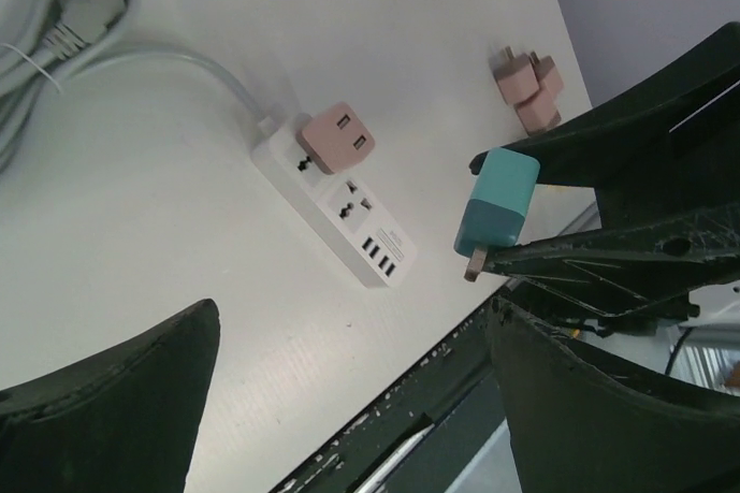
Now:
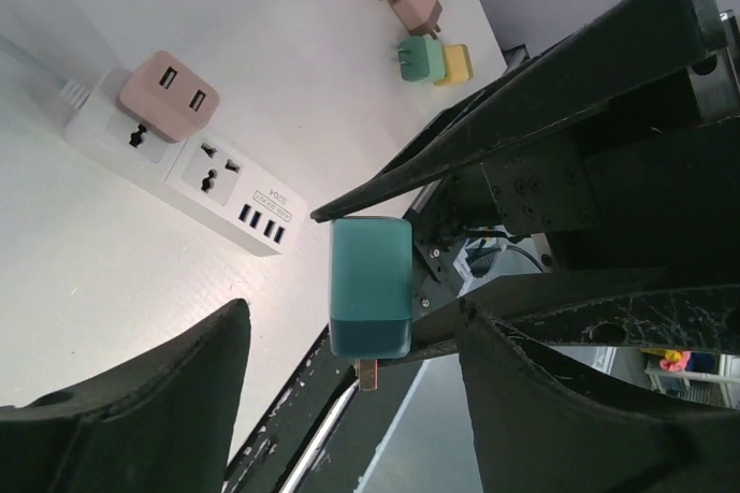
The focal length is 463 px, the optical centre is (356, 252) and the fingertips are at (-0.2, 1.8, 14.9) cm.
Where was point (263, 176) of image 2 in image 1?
[388, 218]
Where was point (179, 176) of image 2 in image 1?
[326, 201]
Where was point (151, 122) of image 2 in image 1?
[319, 154]
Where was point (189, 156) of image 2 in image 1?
[336, 188]
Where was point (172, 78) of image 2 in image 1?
[345, 123]
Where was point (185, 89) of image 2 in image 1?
[353, 132]
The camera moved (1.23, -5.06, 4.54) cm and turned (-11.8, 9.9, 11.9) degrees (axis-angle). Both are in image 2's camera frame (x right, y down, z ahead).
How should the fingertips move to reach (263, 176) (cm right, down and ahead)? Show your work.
Match in image 1: (388, 218)
Lens distortion: small
Corrected for the turn = (388, 218) rotated by (11.8, -9.9, -11.9) degrees = (289, 122)
Disparity in y = 122 - 176 = -54 px
Pixels from centre = 122 - 252 = -130 px
Depth = (focal length * move down - pixels from centre * move ahead) / disparity = (463 * (-5.06) - (-130) * 4.54) / (-54) = (-2342.78 - (-590.2)) / (-54) = -1752.58 / (-54) = 32.5 cm
Right of the camera = (x - centre x) * depth / focal length = (263 - 356) * 32.5 / 463 = -6.5 cm
Down from the camera = (y - centre y) * depth / focal length = (176 - 252) * 32.5 / 463 = -5.3 cm
From the fingertips = (right, down, depth) - fingertips = (-6.5, -5.3, 32.5) - (-0.2, 1.8, 14.9) = (-6.3, -7.1, 17.6) cm
Would closing now pinch that exact spot? no
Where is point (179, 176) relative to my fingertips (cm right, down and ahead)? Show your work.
Match in image 1: (326, 201)
Lens distortion: small
Corrected for the turn = (326, 201) rotated by (11.8, -9.9, -11.9) degrees = (220, 115)
Disparity in y = 115 - 176 = -61 px
Pixels from centre = 115 - 252 = -137 px
Depth = (focal length * move down - pixels from centre * move ahead) / disparity = (463 * (-5.06) - (-137) * 4.54) / (-61) = (-2342.78 - (-621.98)) / (-61) = -1720.8 / (-61) = 28.2 cm
Right of the camera = (x - centre x) * depth / focal length = (179 - 356) * 28.2 / 463 = -10.8 cm
Down from the camera = (y - centre y) * depth / focal length = (176 - 252) * 28.2 / 463 = -4.6 cm
From the fingertips = (right, down, depth) - fingertips = (-10.8, -4.6, 28.2) - (-0.2, 1.8, 14.9) = (-10.6, -6.4, 13.3) cm
Would closing now pinch that exact spot? no
